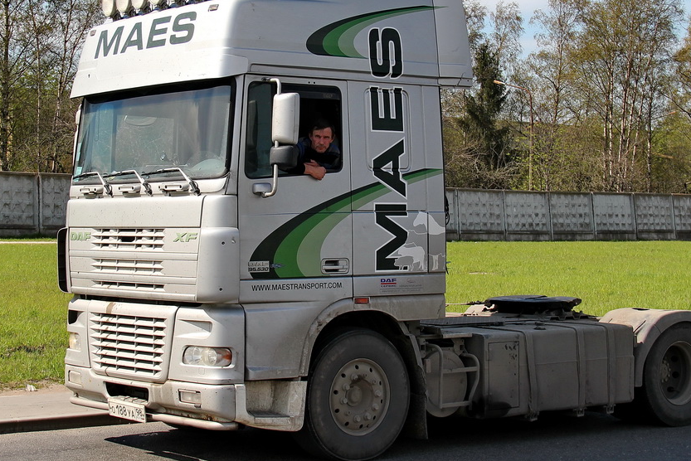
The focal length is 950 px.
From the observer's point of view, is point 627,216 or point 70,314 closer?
point 70,314

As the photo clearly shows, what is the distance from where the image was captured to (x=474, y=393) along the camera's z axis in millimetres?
8175

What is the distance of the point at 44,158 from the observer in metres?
44.1

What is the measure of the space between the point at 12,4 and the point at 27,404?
37.4 meters

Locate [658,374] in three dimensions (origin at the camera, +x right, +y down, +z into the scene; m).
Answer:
(3.06, 1.41, 9.47)

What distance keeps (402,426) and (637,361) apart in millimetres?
2803

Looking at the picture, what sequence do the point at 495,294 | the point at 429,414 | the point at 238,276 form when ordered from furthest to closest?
the point at 495,294 > the point at 429,414 > the point at 238,276

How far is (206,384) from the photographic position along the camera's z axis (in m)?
6.69

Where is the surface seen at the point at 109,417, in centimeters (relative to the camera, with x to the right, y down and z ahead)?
(-229, 181, 913)

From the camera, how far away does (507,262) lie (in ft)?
94.6

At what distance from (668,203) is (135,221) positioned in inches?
1869

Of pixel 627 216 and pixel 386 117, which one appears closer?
pixel 386 117

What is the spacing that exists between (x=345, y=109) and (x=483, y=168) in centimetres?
4952

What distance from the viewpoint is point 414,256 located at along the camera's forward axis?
25.7 feet

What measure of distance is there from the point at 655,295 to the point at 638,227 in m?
31.0

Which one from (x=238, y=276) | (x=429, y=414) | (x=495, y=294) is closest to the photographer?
(x=238, y=276)

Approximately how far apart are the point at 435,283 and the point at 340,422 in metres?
1.43

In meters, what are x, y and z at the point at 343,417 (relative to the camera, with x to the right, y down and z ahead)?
(-0.02, 1.45, 7.38)

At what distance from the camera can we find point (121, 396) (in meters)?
7.38

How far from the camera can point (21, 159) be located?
146 ft

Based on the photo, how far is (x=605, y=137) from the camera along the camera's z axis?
60.2 meters

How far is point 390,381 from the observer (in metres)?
7.61
